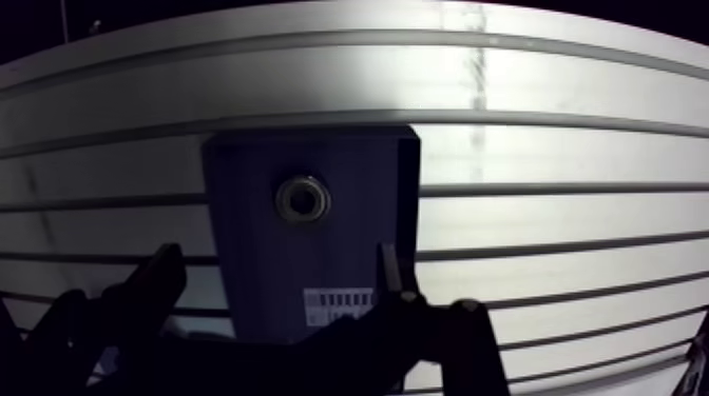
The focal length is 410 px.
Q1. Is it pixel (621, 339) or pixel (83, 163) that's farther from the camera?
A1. pixel (621, 339)

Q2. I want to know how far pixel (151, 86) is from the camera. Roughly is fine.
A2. ~233 millimeters

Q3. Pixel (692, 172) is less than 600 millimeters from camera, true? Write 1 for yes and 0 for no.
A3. 1

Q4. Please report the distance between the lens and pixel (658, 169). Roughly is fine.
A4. ~255 millimeters

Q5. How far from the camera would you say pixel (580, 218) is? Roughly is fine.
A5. ~272 millimeters

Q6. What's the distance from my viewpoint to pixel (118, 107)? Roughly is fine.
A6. ~238 millimeters

